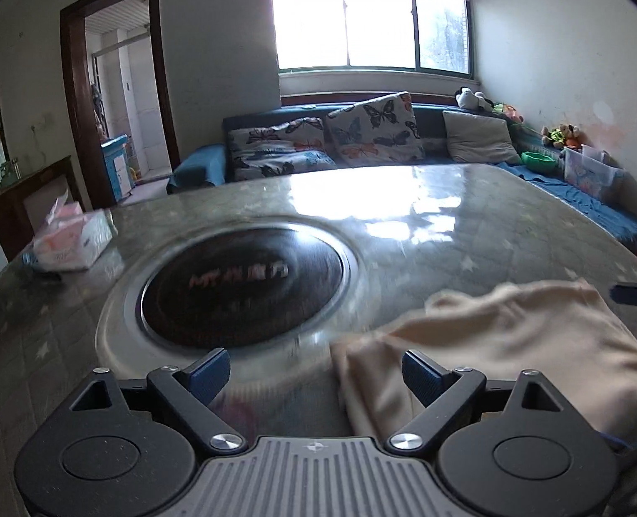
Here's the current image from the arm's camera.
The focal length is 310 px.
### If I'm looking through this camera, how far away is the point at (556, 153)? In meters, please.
around 1.6 m

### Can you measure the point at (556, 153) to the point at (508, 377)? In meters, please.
around 2.3 m

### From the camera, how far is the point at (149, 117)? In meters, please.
around 3.5 m

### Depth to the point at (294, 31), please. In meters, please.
around 2.2 m

